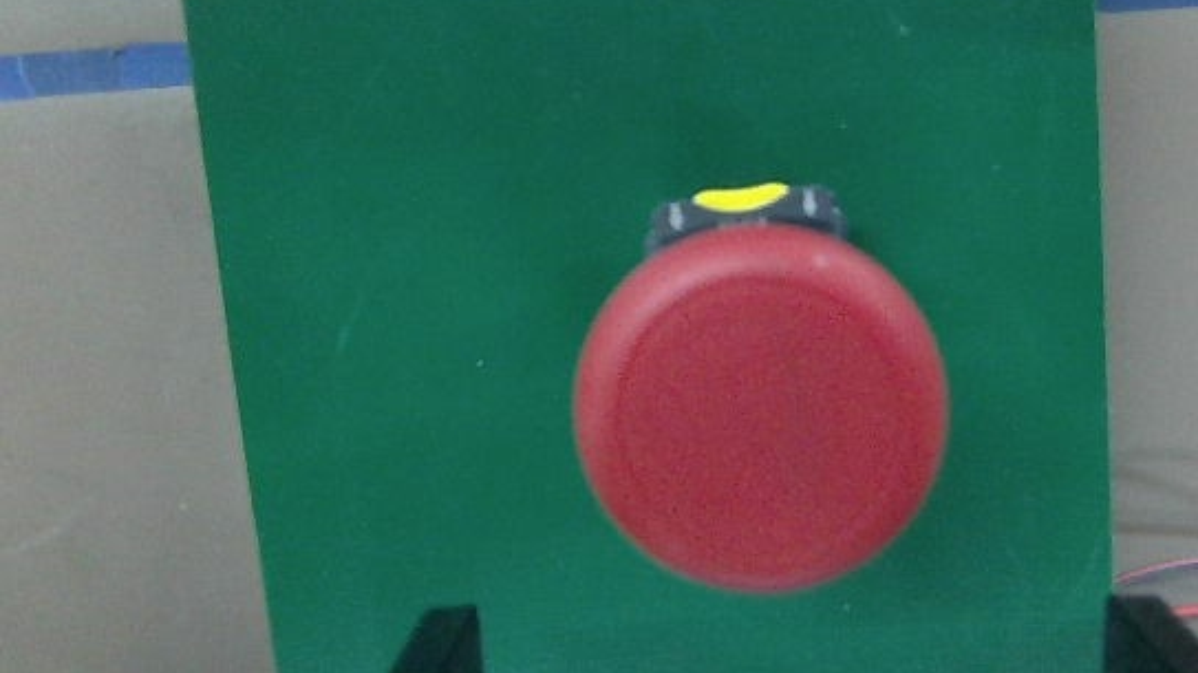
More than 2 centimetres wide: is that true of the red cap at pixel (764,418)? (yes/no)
Yes
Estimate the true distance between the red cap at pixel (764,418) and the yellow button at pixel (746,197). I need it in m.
0.041 metres
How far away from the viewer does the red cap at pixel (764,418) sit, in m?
0.142 metres
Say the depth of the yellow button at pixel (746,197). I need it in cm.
16.8 centimetres
